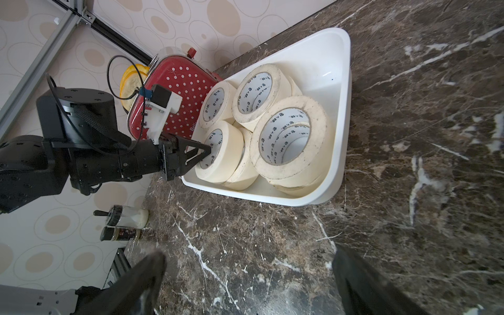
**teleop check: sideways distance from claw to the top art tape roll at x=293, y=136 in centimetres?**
Right 6.9 cm.

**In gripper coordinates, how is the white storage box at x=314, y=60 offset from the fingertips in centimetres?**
Right 10.5 cm, then up 9.0 cm, then forward 27.9 cm.

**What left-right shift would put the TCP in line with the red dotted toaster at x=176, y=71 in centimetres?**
Left 18.3 cm.

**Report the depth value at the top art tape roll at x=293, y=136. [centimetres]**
Roughly 30.3 cm.

